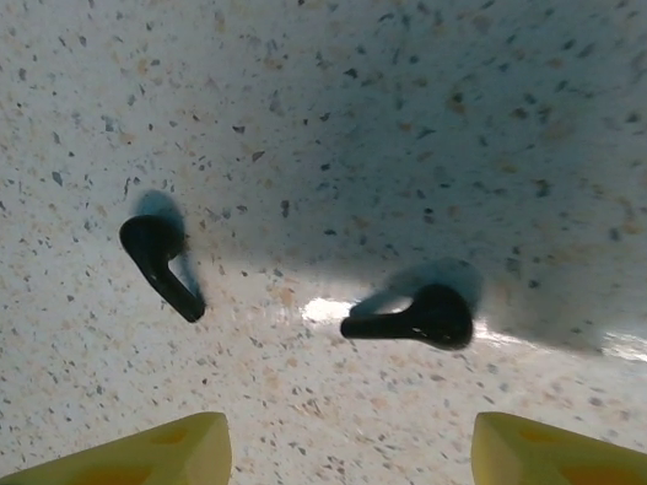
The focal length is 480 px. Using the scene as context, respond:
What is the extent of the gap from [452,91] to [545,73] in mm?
18

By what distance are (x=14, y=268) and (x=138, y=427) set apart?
6.8cm

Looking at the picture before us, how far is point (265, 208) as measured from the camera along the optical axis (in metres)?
0.122

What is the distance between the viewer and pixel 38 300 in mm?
164

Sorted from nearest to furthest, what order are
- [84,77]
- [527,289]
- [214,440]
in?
1. [214,440]
2. [527,289]
3. [84,77]

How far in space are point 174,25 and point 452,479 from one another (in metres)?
0.136

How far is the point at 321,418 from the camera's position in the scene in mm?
137

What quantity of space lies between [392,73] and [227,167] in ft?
0.154

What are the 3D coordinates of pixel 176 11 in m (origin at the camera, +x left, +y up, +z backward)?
(0.034, 0.054, -0.114)

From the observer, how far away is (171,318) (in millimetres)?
145

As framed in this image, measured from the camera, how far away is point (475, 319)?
0.365ft

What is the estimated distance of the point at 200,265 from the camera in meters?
0.135

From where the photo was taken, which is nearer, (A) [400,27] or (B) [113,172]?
(A) [400,27]

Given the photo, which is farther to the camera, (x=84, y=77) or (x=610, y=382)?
(x=84, y=77)

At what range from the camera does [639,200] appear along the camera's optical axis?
0.301 ft

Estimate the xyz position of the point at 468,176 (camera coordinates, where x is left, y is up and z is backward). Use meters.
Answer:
(-0.031, 0.014, -0.102)

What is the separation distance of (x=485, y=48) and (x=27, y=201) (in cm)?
13.8

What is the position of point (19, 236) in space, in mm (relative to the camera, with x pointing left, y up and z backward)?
(98, 2, -157)

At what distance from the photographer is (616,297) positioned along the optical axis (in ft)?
0.323

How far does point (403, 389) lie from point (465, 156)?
0.062 meters

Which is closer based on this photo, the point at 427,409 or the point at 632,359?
the point at 632,359

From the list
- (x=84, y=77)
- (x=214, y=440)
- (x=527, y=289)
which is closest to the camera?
(x=214, y=440)

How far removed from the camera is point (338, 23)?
4.01 inches
